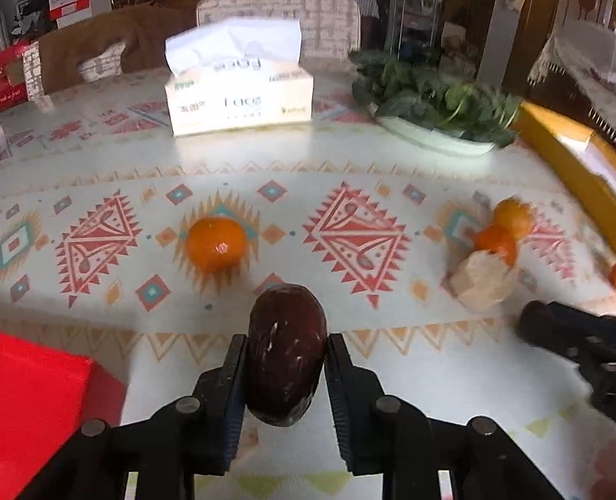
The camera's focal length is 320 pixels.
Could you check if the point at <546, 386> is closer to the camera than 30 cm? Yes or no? yes
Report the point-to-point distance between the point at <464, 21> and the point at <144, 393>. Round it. approximately 383 cm
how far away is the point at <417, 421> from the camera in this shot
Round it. approximately 6 cm
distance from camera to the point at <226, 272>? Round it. approximately 18 cm
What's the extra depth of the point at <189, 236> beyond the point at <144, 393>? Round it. approximately 4 cm
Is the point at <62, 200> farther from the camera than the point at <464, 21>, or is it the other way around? the point at <464, 21>
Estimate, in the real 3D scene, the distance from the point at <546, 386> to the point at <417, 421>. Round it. approximately 14 cm
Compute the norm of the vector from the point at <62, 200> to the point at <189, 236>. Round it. approximately 16 cm
